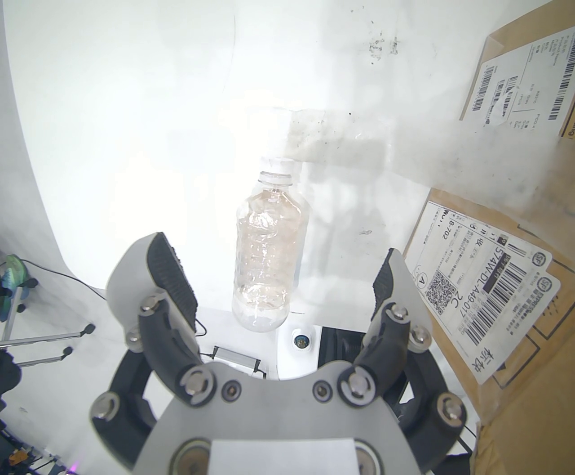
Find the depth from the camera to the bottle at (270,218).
187 millimeters.
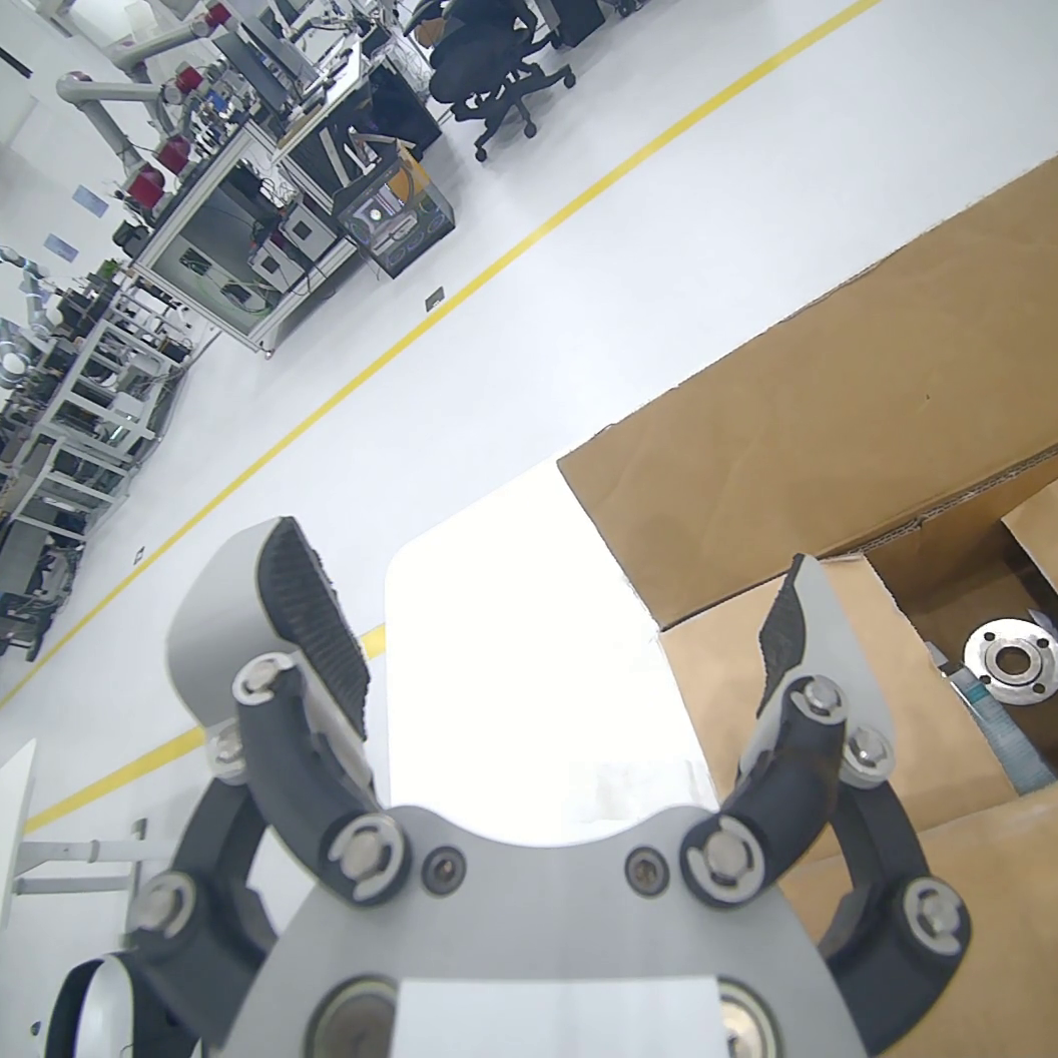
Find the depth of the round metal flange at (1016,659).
309 millimeters.
